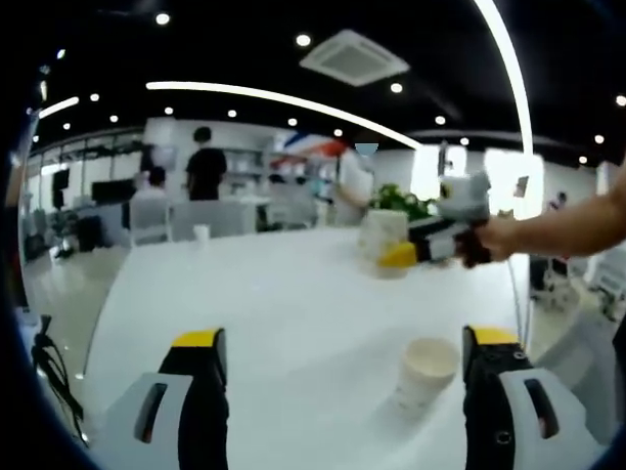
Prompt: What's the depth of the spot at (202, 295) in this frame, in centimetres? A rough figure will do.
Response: 50 cm

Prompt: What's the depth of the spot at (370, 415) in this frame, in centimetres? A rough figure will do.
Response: 21 cm

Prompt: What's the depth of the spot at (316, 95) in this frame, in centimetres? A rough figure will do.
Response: 376 cm

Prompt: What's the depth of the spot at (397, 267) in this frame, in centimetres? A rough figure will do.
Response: 25 cm

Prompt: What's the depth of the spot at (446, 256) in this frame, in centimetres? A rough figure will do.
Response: 24 cm

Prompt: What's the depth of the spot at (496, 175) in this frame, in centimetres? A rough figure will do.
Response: 376 cm

